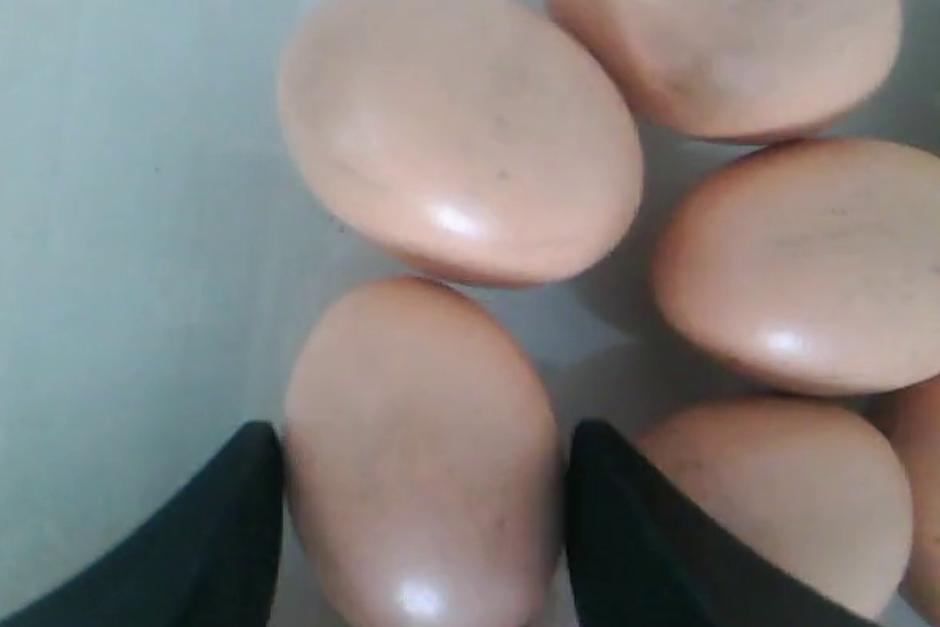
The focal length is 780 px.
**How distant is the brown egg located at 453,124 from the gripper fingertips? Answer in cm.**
5.4 cm

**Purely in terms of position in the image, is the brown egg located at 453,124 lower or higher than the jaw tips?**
higher

